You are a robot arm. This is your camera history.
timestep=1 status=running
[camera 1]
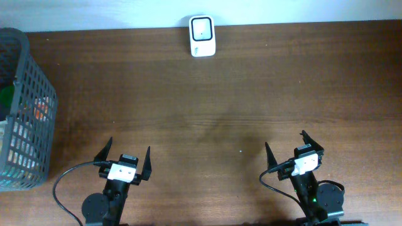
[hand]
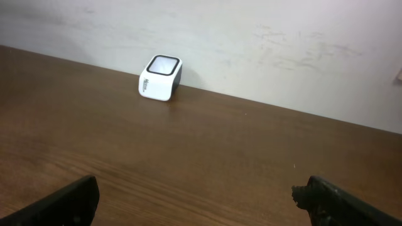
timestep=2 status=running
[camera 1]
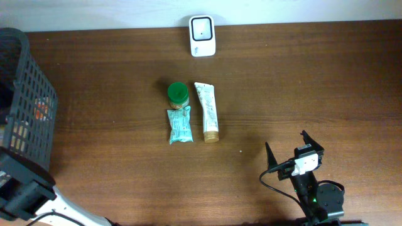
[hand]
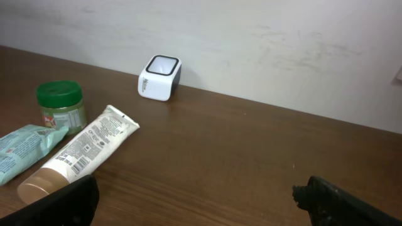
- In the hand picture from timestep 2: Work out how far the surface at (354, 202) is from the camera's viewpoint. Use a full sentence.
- The surface at (354, 202) lies at roughly 6.6 cm from the camera.
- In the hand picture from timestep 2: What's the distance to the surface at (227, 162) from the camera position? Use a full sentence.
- As far as I can tell, the surface at (227, 162) is 36.6 cm from the camera.
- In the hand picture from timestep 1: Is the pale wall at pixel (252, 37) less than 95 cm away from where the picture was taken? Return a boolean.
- true
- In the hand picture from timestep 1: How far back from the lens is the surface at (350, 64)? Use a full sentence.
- The surface at (350, 64) has a depth from the camera of 50.4 cm.
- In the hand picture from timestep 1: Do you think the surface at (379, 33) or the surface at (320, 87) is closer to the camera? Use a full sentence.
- Of the two, the surface at (379, 33) and the surface at (320, 87), the one nearest the camera is the surface at (379, 33).
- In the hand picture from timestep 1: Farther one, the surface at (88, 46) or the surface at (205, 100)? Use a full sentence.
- When the surface at (88, 46) and the surface at (205, 100) are compared by camera distance, the farther is the surface at (88, 46).
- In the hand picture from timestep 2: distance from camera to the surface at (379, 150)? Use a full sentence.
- The distance from the camera to the surface at (379, 150) is 47.0 cm.
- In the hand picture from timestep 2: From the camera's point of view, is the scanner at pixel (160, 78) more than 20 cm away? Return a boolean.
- true
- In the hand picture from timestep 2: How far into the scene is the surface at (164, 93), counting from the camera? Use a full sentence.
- The camera is separated from the surface at (164, 93) by 52.4 cm.
